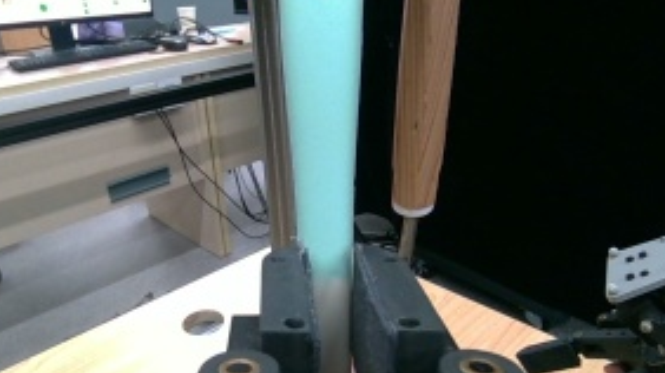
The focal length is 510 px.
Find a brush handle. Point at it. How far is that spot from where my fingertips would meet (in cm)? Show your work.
Where the fingertips would meet: pixel (320, 293), depth: about 11.4 cm
Brush handle: pixel (420, 112), depth: about 16.8 cm
Ahead = object depth - fingertip depth = 16.8 - 11.4 = 5.4 cm
Right of the fingertips: about 3.8 cm
Down from the fingertips: about -5.6 cm
Total distance = sqrt(ahead^2 + right^2 + down^2) = sqrt(5.4^2 + 3.8^2 + (-5.6)^2) = 8.7 cm
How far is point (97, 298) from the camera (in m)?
1.738
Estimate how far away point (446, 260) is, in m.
1.259
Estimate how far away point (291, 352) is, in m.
0.076
